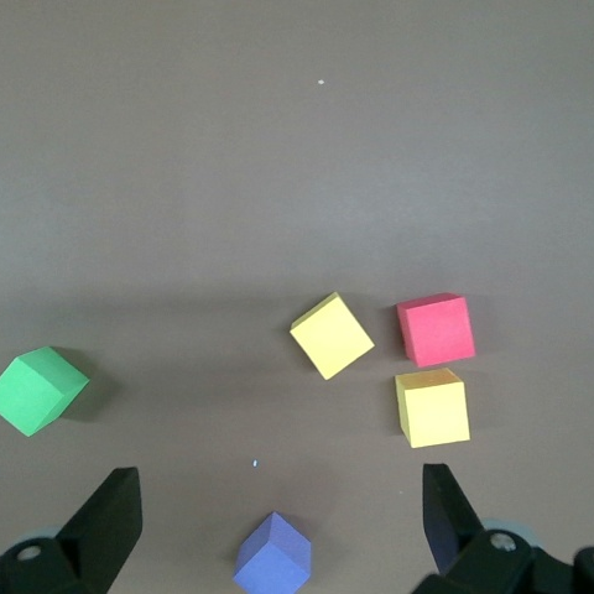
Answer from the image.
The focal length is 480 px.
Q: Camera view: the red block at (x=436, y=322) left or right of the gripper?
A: right
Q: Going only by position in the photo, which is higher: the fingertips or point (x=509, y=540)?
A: The fingertips are higher in the photo.
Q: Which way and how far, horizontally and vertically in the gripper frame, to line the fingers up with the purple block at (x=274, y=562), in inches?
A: It's 1.1 inches left and 10.0 inches down in the gripper's frame.
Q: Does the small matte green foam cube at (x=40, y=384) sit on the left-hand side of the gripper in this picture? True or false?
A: True
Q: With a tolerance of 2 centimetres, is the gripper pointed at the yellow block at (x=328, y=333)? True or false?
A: False
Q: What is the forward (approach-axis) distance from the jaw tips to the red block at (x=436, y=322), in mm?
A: It's 312 millimetres.
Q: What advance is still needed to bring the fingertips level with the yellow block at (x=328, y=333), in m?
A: Approx. 0.310 metres.
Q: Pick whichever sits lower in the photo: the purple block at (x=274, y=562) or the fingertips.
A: The purple block at (x=274, y=562) is lower in the photo.
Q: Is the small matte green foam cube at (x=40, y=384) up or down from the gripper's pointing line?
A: Shift down.
